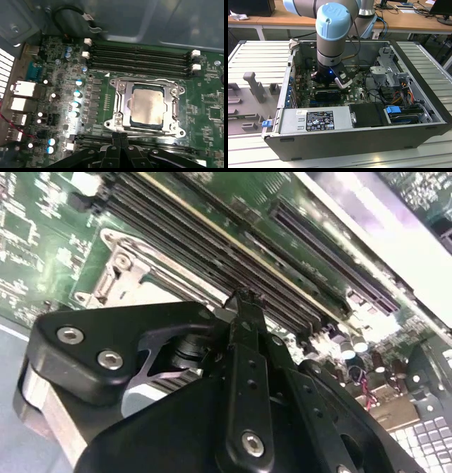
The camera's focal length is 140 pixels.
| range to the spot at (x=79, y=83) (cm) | 18.2 |
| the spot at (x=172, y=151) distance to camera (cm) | 16.2 |
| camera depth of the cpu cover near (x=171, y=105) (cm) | 17.8 |
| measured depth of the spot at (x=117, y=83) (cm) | 18.8 |
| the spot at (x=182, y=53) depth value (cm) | 19.9 |
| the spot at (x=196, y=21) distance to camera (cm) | 15.2 |
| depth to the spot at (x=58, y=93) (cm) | 18.7 |
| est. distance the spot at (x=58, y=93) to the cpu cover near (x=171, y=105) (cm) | 15.1 |
